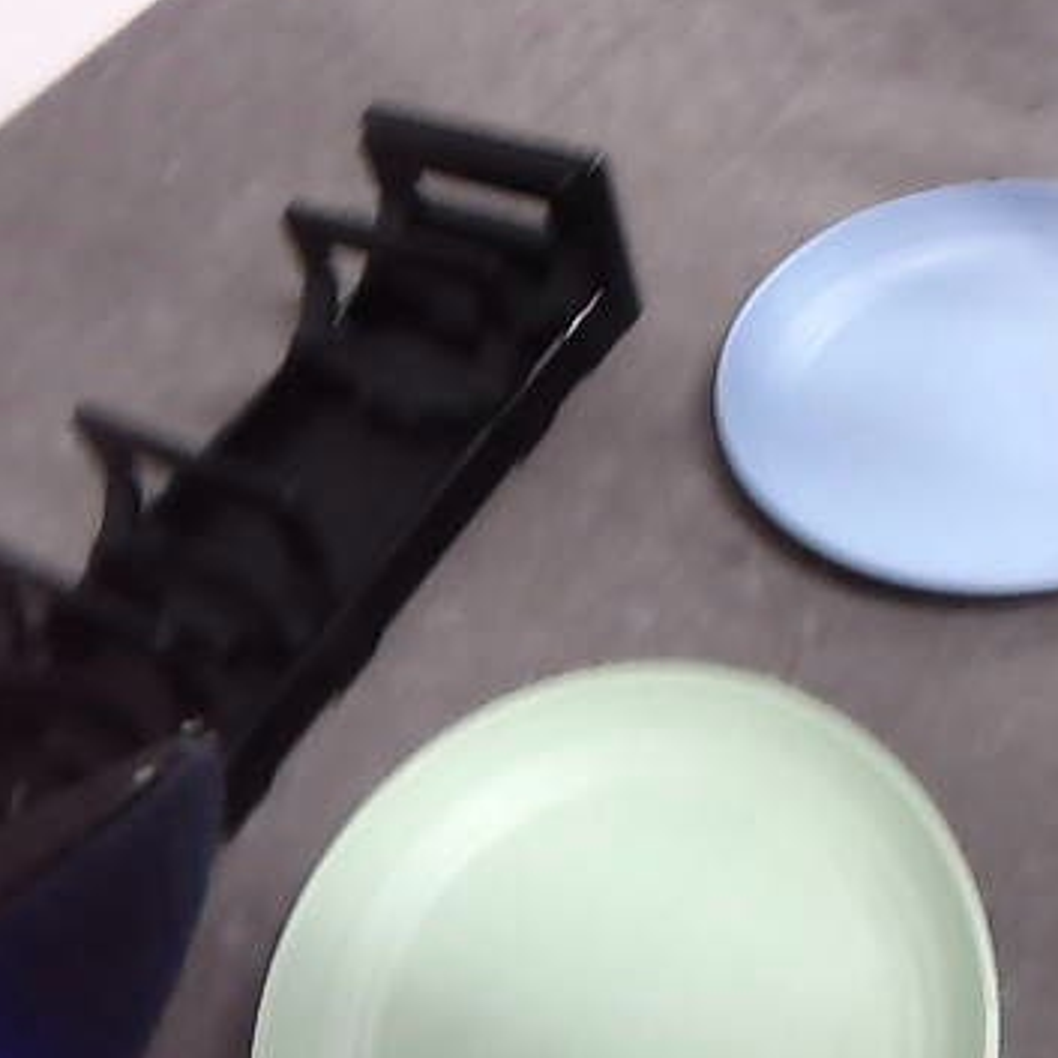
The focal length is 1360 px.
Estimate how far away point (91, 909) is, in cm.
8.9
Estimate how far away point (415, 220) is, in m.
0.578
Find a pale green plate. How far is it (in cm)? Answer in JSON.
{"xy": [642, 951], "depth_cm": 10.1}
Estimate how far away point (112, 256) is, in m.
0.664
